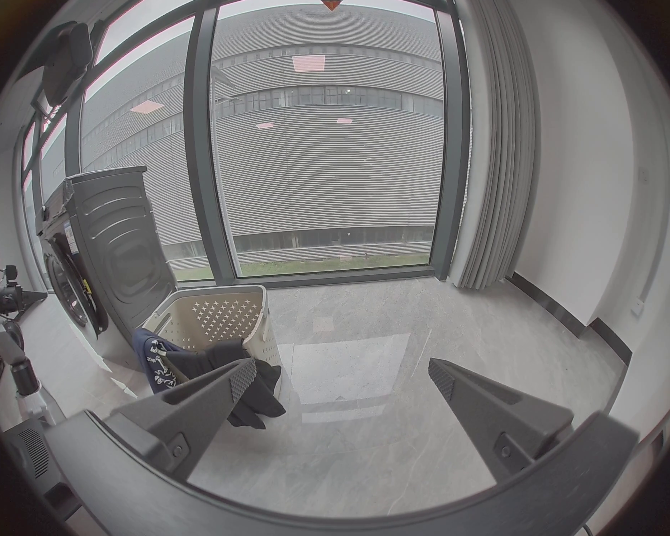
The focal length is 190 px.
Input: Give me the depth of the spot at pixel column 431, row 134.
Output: About 0.926 m.
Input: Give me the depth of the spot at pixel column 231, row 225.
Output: About 1.075 m.
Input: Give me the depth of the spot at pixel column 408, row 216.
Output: About 1.161 m.
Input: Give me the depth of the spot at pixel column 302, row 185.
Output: About 1.018 m.
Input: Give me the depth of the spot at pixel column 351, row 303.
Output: About 1.052 m.
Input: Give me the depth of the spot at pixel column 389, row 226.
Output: About 1.183 m.
